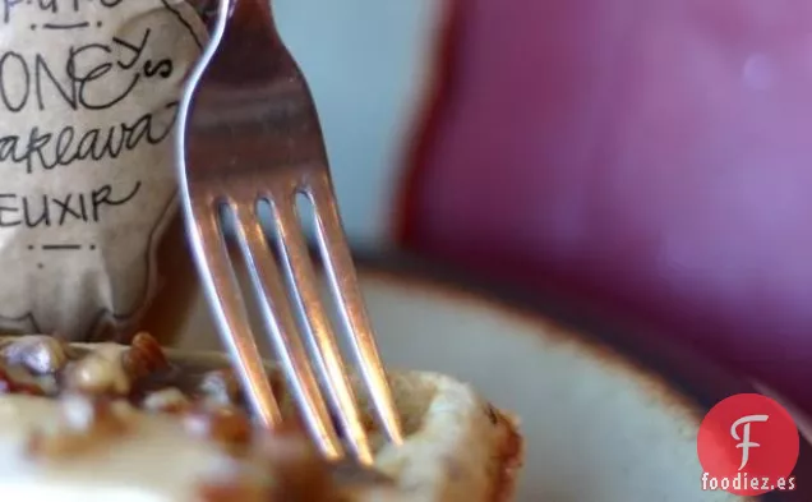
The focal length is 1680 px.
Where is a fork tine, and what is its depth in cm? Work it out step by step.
Pixel: (319, 325)
Endpoints: (278, 197), (365, 463)
Size in pixels = √((365 - 278)² + (463 - 197)²) = 280 px
True size ≈ 4.4 cm
Depth = focal length × true size / size in pixels = 1680 × 4.4 / 280 = 26.4 cm
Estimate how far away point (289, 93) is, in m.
0.269
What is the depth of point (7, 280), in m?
0.273
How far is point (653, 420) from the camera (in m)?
0.301
